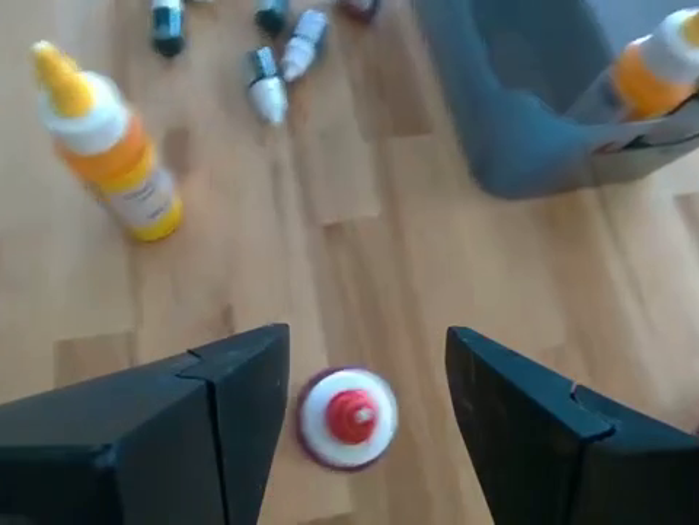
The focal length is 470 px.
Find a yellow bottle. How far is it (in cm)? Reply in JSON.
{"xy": [105, 148], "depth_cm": 17.5}
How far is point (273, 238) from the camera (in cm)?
25.7
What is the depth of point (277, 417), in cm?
9.1
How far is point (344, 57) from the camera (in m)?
0.299
